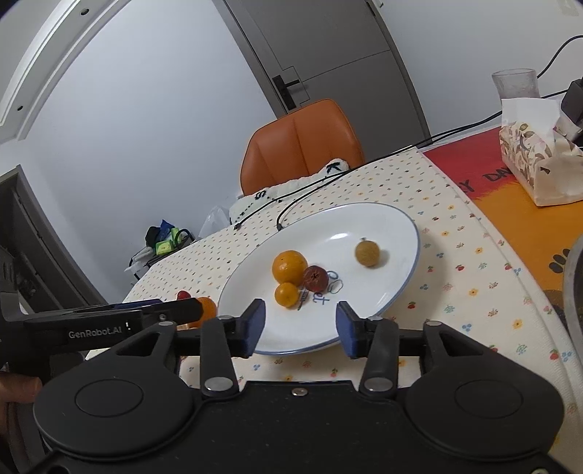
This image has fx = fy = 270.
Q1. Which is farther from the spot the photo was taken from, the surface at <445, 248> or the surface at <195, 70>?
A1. the surface at <195, 70>

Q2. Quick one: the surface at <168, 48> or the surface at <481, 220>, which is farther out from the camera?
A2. the surface at <168, 48>

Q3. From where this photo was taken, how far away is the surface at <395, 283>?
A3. 20.3cm

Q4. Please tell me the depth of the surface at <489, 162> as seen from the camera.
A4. 32.4cm

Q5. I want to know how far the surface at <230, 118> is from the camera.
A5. 160.9cm

